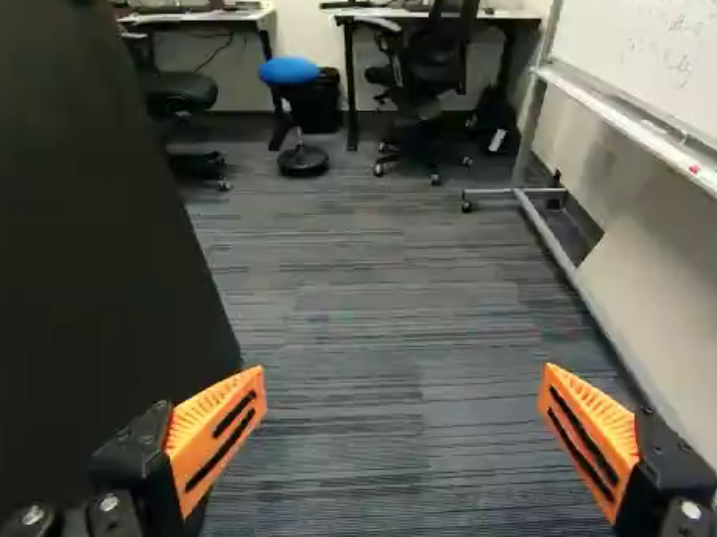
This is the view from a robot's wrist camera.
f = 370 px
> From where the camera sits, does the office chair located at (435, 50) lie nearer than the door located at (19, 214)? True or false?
False
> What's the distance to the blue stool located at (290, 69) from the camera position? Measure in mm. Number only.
2015
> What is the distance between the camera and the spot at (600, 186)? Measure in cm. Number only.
164.4
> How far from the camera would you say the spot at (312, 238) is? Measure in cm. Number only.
182.9
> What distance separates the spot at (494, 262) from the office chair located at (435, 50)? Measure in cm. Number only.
117.2
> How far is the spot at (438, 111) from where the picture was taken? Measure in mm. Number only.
2295
